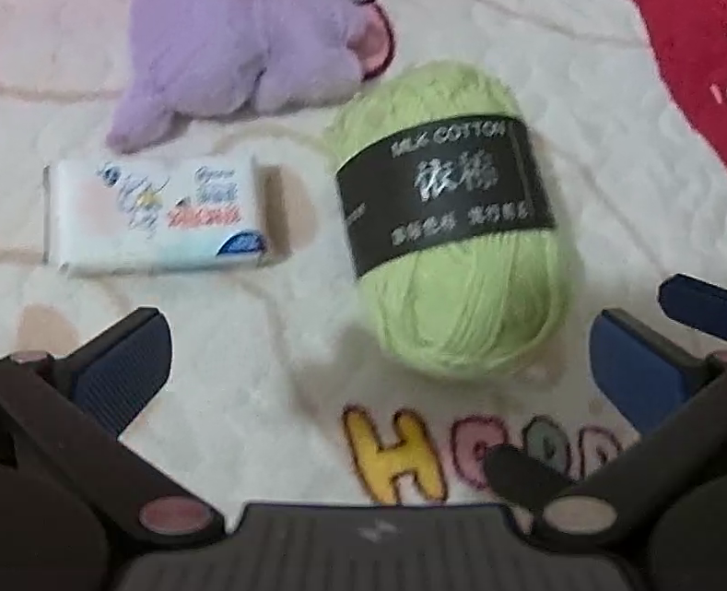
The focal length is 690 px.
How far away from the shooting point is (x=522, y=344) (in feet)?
0.758

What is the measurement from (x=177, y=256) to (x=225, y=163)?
42 millimetres

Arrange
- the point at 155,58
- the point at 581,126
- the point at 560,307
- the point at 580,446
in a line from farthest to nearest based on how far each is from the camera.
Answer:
the point at 581,126, the point at 580,446, the point at 155,58, the point at 560,307

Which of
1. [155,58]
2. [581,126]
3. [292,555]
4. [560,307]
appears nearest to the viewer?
[292,555]

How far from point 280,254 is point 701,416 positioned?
0.689ft

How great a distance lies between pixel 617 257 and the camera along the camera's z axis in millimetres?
312

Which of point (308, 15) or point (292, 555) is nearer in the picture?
point (292, 555)

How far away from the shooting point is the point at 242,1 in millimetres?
263

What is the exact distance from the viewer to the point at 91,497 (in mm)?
68

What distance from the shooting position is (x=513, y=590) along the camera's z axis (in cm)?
5.6

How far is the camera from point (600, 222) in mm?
315

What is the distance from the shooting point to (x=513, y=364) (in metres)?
0.240

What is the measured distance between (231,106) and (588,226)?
0.567 ft

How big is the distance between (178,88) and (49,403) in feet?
0.666

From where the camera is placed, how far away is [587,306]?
0.984 feet

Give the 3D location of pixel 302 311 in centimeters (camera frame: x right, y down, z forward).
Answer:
(-2.4, 0.6, 26.9)

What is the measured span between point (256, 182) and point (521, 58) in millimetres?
160

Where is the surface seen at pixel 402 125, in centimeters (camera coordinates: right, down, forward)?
(1.3, -5.8, 23.1)

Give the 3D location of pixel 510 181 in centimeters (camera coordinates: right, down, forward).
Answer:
(5.0, -3.8, 22.6)

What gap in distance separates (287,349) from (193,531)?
19.9cm

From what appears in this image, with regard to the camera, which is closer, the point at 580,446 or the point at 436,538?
the point at 436,538

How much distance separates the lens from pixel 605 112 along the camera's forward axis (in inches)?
13.15

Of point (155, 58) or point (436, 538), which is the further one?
point (155, 58)
